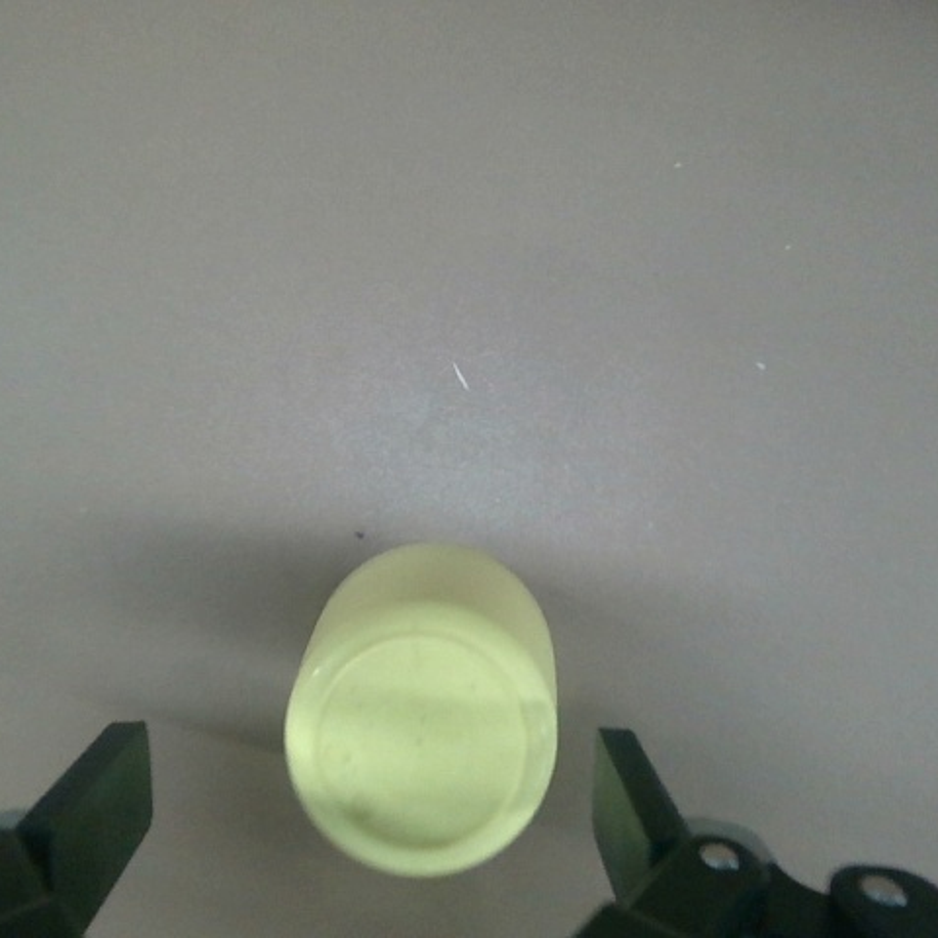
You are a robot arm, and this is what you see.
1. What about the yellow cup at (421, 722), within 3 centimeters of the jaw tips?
yes
